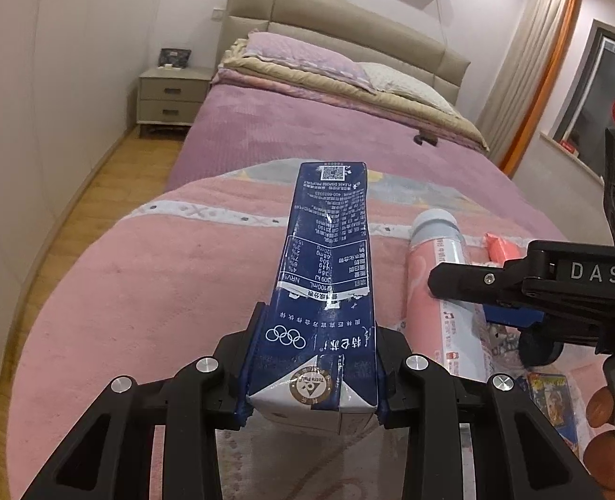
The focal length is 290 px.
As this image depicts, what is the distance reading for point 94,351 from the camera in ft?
0.36

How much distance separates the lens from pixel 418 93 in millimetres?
1483

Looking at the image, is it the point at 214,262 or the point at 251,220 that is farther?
the point at 251,220

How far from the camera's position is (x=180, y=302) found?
14.3 centimetres

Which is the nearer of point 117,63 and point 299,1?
point 117,63

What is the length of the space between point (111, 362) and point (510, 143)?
8.812ft

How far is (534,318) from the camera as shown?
0.436 feet

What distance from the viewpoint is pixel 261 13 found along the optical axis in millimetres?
1373

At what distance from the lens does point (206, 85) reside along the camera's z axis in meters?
1.51

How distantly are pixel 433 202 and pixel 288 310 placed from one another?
0.900ft

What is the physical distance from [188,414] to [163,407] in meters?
0.01

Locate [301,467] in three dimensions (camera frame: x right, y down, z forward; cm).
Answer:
(-0.3, 9.6, 10.3)

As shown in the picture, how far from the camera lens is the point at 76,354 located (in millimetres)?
104

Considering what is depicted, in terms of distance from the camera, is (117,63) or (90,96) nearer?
(90,96)

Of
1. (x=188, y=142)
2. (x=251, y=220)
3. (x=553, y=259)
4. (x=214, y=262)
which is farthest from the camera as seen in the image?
(x=188, y=142)

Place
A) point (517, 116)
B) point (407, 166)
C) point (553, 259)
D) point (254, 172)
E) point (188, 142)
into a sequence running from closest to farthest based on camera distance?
1. point (553, 259)
2. point (254, 172)
3. point (188, 142)
4. point (407, 166)
5. point (517, 116)

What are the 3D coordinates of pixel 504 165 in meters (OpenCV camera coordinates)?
(1.688, -0.707, 2.015)

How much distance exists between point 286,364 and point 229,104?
1.05m

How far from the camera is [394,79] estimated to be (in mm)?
1457

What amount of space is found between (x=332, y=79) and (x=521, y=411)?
59.94 inches

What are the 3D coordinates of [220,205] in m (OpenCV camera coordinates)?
(-0.063, -0.032, 0.205)

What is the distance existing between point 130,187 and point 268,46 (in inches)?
39.86

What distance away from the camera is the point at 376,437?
4.75 inches
